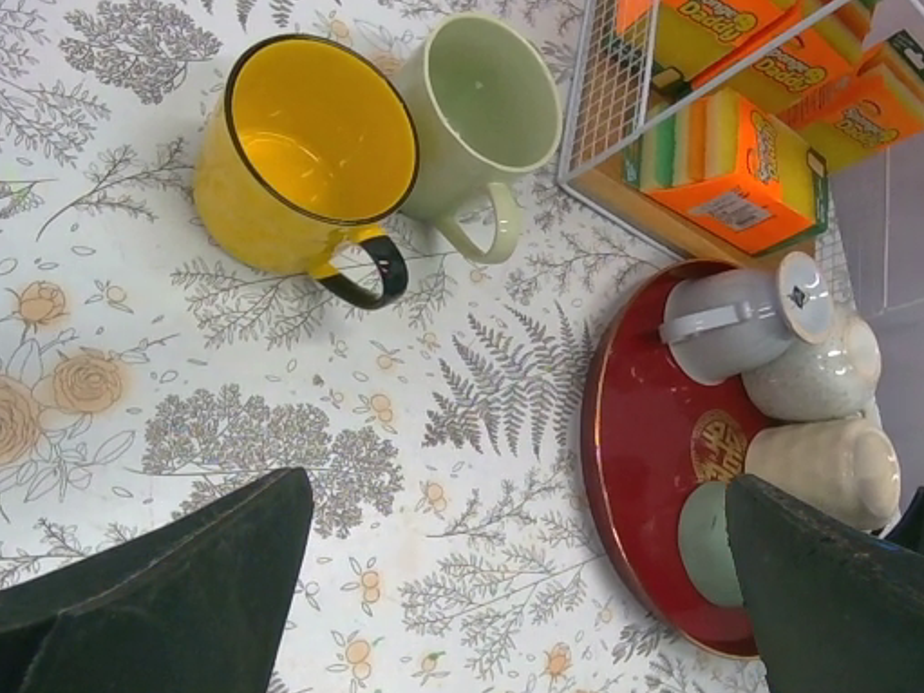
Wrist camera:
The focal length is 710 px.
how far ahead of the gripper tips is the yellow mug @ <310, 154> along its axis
0.260 m
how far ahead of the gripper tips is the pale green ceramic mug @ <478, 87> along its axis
0.313 m
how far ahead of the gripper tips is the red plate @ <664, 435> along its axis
0.234 m
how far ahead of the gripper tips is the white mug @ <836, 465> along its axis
0.208 m
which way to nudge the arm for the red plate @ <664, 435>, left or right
right
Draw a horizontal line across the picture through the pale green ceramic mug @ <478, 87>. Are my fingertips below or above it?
below
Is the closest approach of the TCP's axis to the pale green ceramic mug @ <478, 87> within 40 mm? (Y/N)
N
